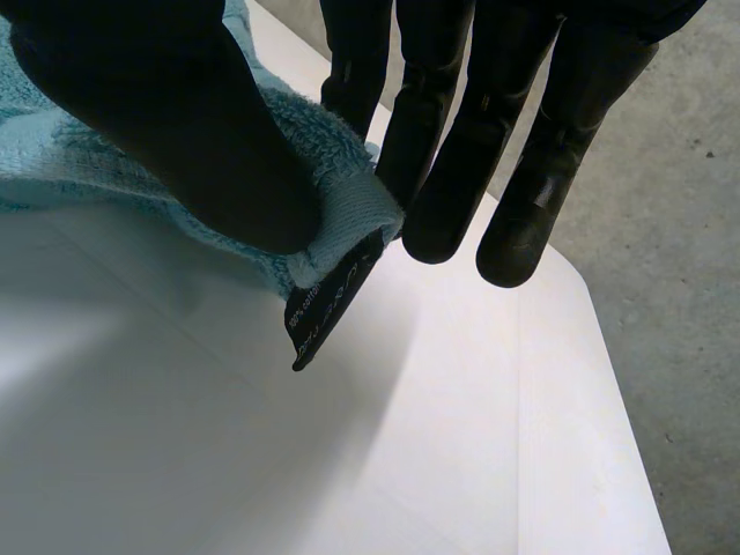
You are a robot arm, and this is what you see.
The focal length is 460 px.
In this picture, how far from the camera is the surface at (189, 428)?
0.136 m
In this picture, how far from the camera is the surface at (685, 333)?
0.650 m
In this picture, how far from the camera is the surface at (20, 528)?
0.098 m
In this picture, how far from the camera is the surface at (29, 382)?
0.117 m
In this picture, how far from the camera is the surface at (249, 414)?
0.152 m
